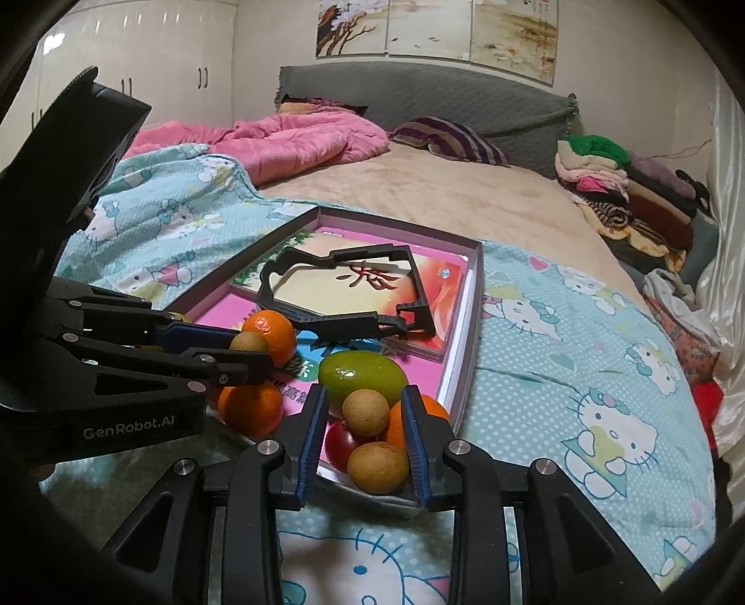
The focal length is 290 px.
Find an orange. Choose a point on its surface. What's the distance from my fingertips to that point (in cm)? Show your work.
Where the fingertips would meet: at (369, 397), depth ≈ 12.9 cm
Orange: at (273, 324), depth ≈ 17.8 cm
Forward = object depth − fingertip depth = 17.8 − 12.9 = 4.9 cm
Right of the fingertips ≈ -6.2 cm
Down from the fingertips ≈ -3.3 cm
Straight-line distance = √(forward² + right² + down²) = √(4.9² + (-6.2)² + (-3.3)²) = 8.6 cm
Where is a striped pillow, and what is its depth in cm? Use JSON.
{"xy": [446, 139], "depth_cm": 113.5}
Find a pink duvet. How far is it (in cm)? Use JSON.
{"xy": [275, 148], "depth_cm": 56.9}
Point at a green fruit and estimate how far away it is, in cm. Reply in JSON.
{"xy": [345, 373], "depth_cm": 15.3}
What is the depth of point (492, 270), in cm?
32.7
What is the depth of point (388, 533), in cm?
11.5
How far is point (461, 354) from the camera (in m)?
0.20
